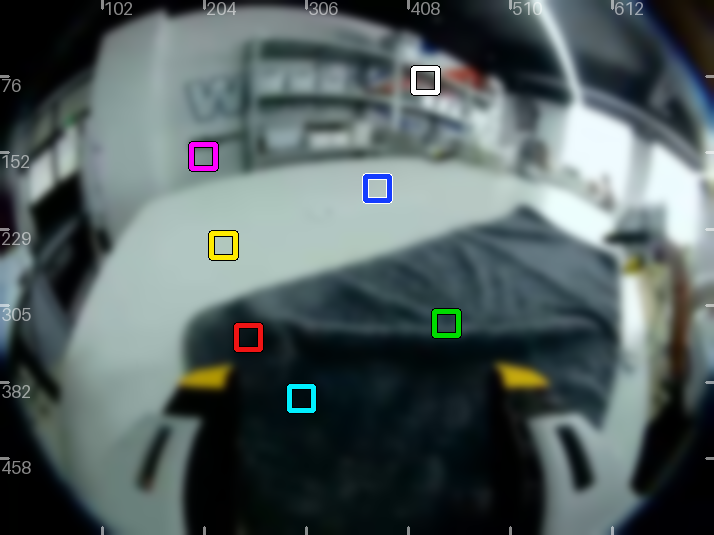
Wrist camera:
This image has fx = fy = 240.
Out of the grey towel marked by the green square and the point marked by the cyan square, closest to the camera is the point marked by the cyan square.
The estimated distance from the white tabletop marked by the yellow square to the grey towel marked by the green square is 32.3 cm.
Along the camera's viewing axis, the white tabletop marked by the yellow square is 31.9 cm out.
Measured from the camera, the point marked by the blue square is 59.0 cm away.
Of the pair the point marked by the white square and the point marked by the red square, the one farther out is the point marked by the white square.
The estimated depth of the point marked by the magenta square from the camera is 181.4 cm.
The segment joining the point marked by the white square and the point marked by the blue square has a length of 354.4 cm.
